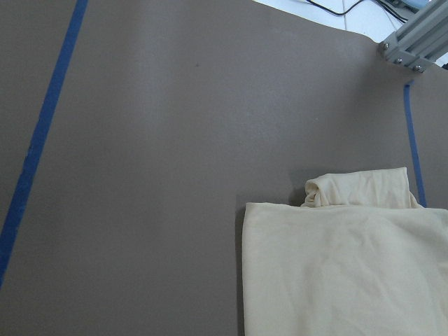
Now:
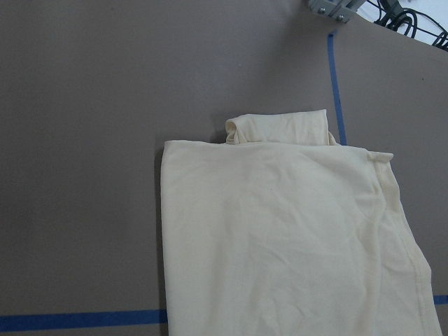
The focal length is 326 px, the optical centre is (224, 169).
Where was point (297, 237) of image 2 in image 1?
[381, 311]
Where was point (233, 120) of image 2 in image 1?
[315, 181]
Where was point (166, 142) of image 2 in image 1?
[247, 203]
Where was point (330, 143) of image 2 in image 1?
[412, 205]
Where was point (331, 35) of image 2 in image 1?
[407, 85]
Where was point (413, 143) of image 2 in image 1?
out of view
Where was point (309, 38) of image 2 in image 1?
[384, 89]
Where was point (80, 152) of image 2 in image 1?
[166, 214]
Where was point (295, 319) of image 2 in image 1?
out of view
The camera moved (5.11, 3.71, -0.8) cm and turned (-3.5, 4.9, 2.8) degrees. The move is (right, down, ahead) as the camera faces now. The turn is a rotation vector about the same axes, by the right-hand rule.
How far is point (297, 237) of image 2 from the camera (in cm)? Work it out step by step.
Match in image 1: (381, 311)
Lens distortion: small
Corrected for the turn = (381, 311) rotated by (3.5, -4.9, -2.8) degrees = (351, 277)
Parallax in x = 351 - 297 = 54 px
Pixels from centre = 351 - 224 = 127 px
Depth = (focal length * move right - pixels from centre * move ahead) / parallax = (326 * 5.11 - 127 * (-0.8)) / 54 = (1665.86 - (-101.6)) / 54 = 1767.46 / 54 = 32.7 cm
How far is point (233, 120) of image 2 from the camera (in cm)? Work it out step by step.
Match in image 1: (315, 181)
Lens distortion: small
Corrected for the turn = (315, 181) rotated by (3.5, -4.9, -2.8) degrees = (286, 157)
Parallax in x = 286 - 233 = 53 px
Pixels from centre = 286 - 224 = 62 px
Depth = (focal length * move right - pixels from centre * move ahead) / parallax = (326 * 5.11 - 62 * (-0.8)) / 53 = (1665.86 - (-49.6)) / 53 = 1715.46 / 53 = 32.4 cm
